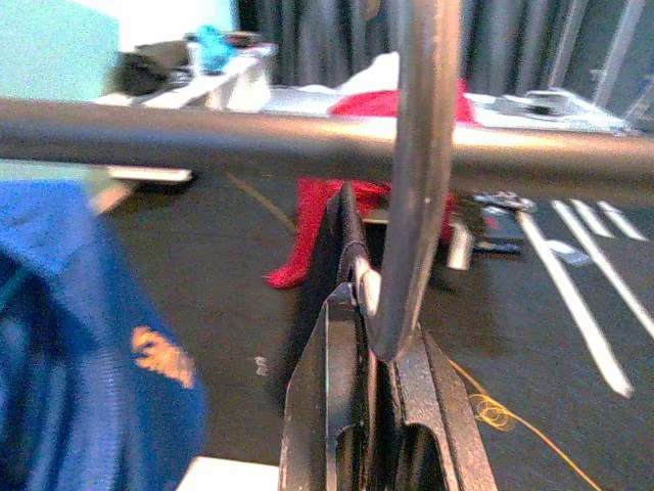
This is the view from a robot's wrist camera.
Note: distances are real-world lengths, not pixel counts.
- point (x=62, y=396) to point (x=361, y=381) straight line: 23.5cm.
- camera-to-point (x=330, y=340) distance: 7.9cm.
- point (x=62, y=396) z distance from camera: 23.6cm.
- point (x=262, y=119) depth estimate: 8.0cm.
- range to point (x=416, y=437): 6.6cm.
- point (x=361, y=381) observed depth: 7.2cm.
